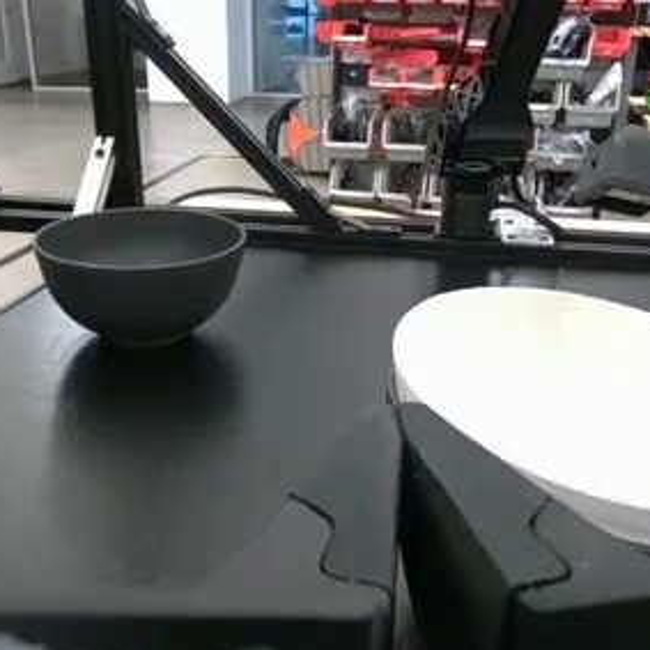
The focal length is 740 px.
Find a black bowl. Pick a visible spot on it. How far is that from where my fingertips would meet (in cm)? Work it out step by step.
Where the fingertips would meet: at (391, 431), depth ≈ 10.9 cm
Black bowl: at (161, 269), depth ≈ 46.4 cm
Ahead = object depth - fingertip depth = 46.4 - 10.9 = 35.5 cm
Right of the fingertips ≈ -10.9 cm
Down from the fingertips ≈ -4.1 cm
Distance = √(ahead² + right² + down²) = √(35.5² + (-10.9)² + (-4.1)²) = 37.4 cm
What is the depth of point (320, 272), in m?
0.668
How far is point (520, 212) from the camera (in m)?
0.715
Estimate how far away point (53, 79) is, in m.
5.109
